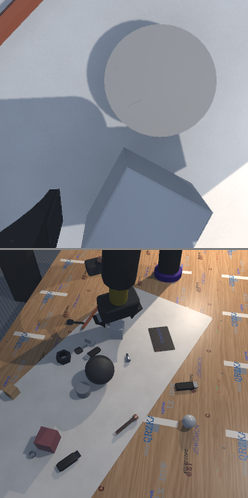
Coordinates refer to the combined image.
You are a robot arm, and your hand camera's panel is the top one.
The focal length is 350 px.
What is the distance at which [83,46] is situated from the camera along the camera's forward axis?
0.501 feet

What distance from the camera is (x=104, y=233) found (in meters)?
0.129

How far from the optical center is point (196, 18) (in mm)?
153

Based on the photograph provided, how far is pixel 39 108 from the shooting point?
0.156 meters

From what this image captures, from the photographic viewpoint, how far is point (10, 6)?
0.461 ft

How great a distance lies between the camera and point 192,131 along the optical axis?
160 millimetres
